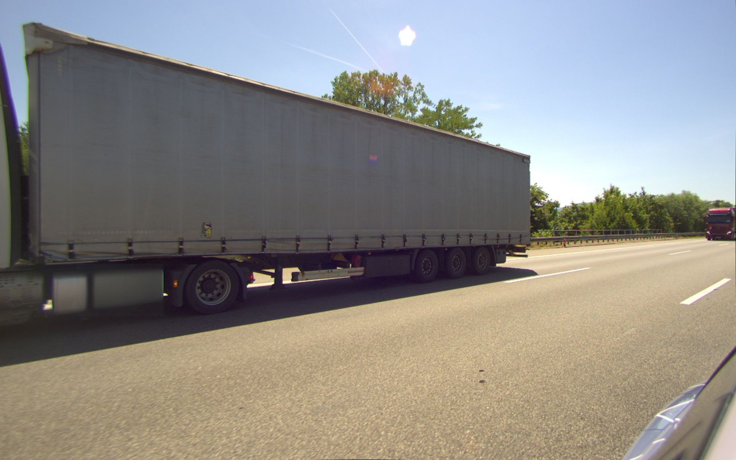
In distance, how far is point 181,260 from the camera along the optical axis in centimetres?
692

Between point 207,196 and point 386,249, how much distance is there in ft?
16.1

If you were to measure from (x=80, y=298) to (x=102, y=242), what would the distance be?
842 mm

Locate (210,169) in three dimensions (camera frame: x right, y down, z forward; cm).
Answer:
(-259, -92, 646)

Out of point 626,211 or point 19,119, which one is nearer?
point 19,119

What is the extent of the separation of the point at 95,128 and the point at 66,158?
1.85 feet

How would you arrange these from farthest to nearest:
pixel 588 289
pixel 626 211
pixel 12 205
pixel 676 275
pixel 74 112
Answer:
pixel 626 211 > pixel 676 275 > pixel 588 289 > pixel 74 112 > pixel 12 205

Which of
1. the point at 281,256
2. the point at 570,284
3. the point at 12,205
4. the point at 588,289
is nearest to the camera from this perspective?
the point at 12,205

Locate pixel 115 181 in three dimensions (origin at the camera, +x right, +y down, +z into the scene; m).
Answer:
(-3.64, -0.62, 5.59)

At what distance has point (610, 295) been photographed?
802 centimetres

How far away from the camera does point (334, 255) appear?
8834 millimetres

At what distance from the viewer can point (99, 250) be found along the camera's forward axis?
546cm

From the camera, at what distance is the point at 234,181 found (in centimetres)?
675

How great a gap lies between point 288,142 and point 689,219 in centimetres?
8435

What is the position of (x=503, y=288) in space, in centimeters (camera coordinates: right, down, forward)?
(330, 142, 891)

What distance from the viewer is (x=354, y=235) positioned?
8.46 meters

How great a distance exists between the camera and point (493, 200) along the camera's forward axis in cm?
1213

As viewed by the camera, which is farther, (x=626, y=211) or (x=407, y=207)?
(x=626, y=211)

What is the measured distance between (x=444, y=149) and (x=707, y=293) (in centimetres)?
669

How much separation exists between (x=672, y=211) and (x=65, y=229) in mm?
79733

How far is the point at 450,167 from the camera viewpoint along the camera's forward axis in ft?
35.2

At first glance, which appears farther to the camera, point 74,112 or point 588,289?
point 588,289

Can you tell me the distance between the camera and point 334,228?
26.5 feet
